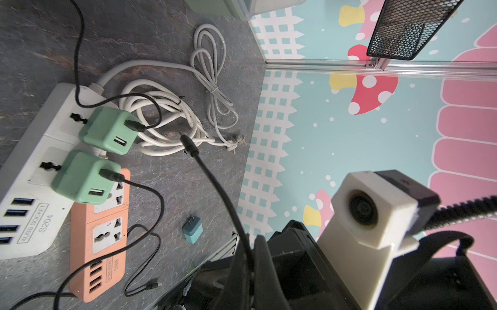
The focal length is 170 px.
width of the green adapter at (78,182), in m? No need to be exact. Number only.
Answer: 0.05
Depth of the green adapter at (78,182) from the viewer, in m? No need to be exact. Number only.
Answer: 0.16
